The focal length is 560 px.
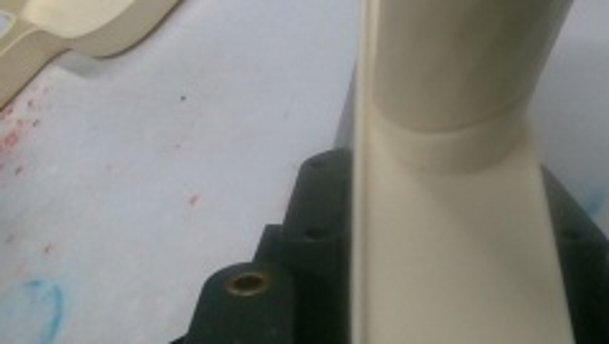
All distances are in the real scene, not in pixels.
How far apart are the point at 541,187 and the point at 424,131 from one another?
0.067 ft

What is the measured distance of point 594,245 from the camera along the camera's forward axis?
0.252 ft

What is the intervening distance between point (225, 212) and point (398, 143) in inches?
4.84

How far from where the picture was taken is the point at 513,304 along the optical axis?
70 mm

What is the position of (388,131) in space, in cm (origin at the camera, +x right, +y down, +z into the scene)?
(1.4, -0.7, 9.0)

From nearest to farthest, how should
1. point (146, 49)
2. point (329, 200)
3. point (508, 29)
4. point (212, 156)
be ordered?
1. point (508, 29)
2. point (329, 200)
3. point (212, 156)
4. point (146, 49)

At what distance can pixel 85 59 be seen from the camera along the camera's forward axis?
0.327 metres

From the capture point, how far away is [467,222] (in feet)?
0.262

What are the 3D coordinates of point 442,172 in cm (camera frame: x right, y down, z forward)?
(2.2, 0.0, 8.6)

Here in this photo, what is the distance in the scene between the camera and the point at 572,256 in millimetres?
76

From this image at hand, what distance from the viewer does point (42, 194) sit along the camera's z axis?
0.877 feet

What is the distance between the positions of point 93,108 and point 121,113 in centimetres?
2.5

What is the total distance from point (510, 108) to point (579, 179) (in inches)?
3.04

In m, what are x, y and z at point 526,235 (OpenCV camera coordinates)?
(0.032, 0.009, 0.077)

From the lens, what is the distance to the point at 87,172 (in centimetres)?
26.0

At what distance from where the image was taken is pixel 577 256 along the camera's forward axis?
0.076 m

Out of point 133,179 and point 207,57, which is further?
point 207,57

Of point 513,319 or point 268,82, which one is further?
point 268,82

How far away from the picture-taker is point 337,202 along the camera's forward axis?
0.091 metres

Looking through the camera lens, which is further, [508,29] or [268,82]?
[268,82]

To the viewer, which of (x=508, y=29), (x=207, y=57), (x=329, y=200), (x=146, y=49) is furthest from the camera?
(x=146, y=49)

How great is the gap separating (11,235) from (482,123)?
0.784 ft

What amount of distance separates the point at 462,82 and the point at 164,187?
172mm
